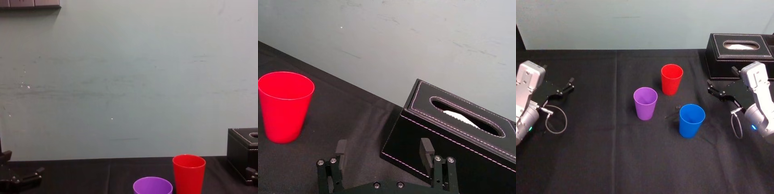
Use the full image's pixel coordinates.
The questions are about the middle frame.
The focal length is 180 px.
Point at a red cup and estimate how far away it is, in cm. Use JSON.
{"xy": [286, 105], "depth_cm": 20.0}
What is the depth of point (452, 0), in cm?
54.7
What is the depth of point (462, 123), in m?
0.24
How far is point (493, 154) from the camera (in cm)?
20.7
